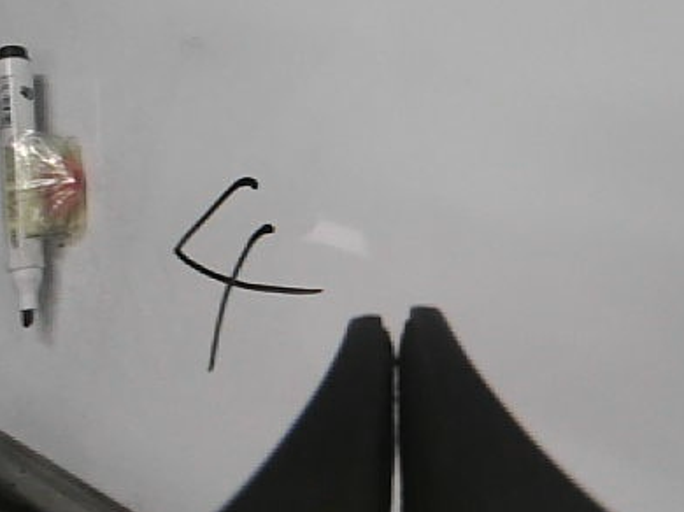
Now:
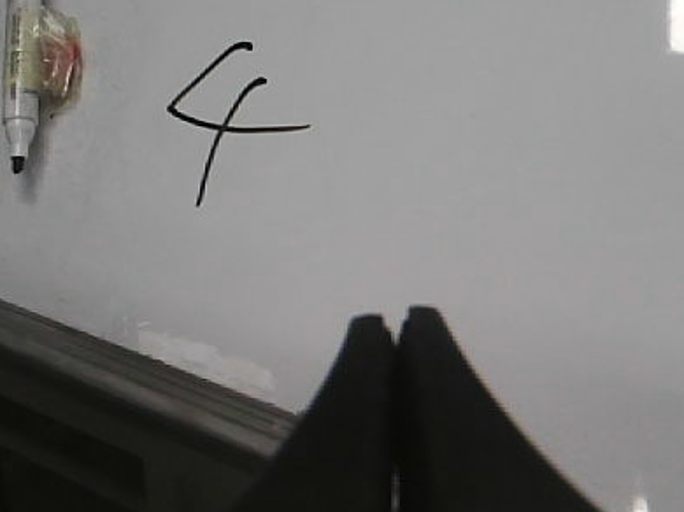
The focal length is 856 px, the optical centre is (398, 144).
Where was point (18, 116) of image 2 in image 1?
[22, 266]
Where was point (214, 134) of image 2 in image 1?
[223, 287]
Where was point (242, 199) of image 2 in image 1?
[255, 368]
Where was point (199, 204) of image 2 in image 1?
[211, 368]
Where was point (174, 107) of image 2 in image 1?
[181, 250]
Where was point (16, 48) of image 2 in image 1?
[12, 186]
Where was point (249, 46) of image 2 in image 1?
[254, 183]
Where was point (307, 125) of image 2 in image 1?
[319, 289]
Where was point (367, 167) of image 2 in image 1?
hidden
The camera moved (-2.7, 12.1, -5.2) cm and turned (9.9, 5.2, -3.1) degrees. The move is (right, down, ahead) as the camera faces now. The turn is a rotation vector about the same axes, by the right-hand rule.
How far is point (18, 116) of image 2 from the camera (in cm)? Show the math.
Match in image 1: (22, 266)
Lens distortion: small
Corrected for the turn = (22, 266) rotated by (-9.9, -5.2, 3.1) degrees = (-103, 407)
Disparity in y = 407 − 116 = 291 px
Pixels from centre = 407 − 144 = 263 px
Depth = (focal length × move down − pixels from centre × move ahead) / disparity = (856 × 12.1 − 263 × (-5.2)) / 291 = (10357.6 − (-1367.6)) / 291 = 11725.2 / 291 = 40.3 cm
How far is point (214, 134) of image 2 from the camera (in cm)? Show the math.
Match in image 1: (223, 287)
Lens distortion: small
Corrected for the turn = (223, 287) rotated by (-9.9, -5.2, 3.1) degrees = (118, 438)
Disparity in y = 438 − 134 = 304 px
Pixels from centre = 438 − 144 = 294 px
Depth = (focal length × move down − pixels from centre × move ahead) / disparity = (856 × 12.1 − 294 × (-5.2)) / 304 = (10357.6 − (-1528.8)) / 304 = 11886.4 / 304 = 39.1 cm
